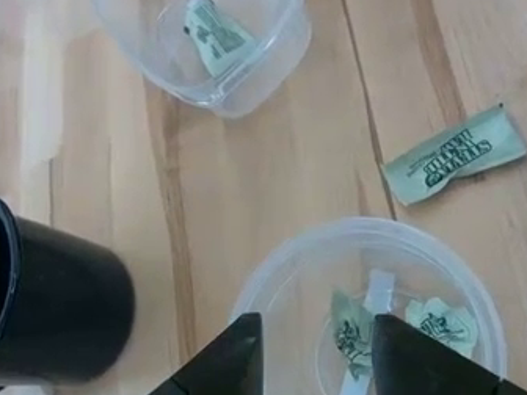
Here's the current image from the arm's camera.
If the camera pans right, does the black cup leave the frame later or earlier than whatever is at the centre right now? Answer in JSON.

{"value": "earlier"}

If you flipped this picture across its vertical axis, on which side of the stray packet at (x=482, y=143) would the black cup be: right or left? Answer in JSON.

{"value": "right"}

